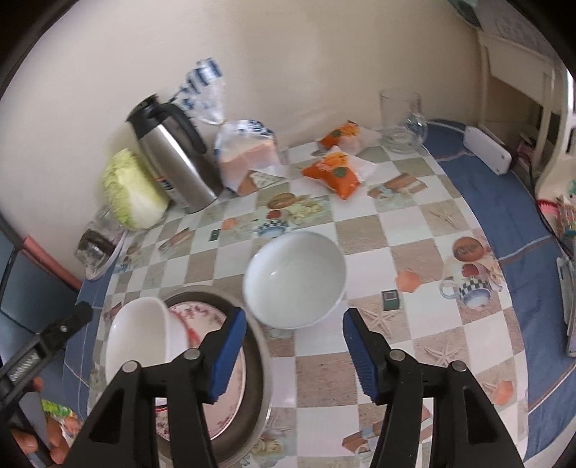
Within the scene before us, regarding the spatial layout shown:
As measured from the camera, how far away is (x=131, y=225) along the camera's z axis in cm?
44.6

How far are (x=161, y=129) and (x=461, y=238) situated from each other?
21.18 inches

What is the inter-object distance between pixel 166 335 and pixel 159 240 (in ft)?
1.25

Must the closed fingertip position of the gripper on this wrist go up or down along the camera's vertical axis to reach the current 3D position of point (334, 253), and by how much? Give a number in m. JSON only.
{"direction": "up", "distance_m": 0.036}

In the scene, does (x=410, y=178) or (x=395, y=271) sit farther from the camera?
(x=410, y=178)

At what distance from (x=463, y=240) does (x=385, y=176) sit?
17.2 centimetres

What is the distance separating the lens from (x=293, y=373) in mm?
226

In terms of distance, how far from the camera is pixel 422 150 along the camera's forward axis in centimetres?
35.2

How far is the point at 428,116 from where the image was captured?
39.6 centimetres

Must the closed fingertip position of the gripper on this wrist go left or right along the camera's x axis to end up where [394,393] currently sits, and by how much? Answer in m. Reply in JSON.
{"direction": "right", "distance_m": 0.031}

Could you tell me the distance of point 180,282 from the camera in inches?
14.12

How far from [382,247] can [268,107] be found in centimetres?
38.5

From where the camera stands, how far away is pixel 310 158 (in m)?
0.43

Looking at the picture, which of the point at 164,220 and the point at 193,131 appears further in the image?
the point at 164,220

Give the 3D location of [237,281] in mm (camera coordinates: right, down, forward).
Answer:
(-81, 41, 320)

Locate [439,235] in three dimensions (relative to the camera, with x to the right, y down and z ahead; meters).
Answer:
(0.201, -0.025, 0.254)

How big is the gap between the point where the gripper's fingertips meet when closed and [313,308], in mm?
112

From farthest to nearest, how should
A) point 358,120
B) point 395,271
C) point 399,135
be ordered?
point 358,120 > point 399,135 > point 395,271

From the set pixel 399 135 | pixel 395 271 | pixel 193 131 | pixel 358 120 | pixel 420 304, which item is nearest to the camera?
pixel 420 304

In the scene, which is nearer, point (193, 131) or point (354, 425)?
point (354, 425)

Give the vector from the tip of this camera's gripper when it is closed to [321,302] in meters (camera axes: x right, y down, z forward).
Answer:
(0.031, 0.017, 0.107)

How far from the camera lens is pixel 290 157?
45.8 cm

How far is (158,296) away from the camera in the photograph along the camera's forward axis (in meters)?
0.36

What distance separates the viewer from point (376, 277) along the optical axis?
0.845 feet

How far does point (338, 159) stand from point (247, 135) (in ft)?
0.54

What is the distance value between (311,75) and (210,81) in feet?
0.72

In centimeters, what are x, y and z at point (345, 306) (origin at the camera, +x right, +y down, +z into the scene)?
(6.3, 6.3, 25.1)
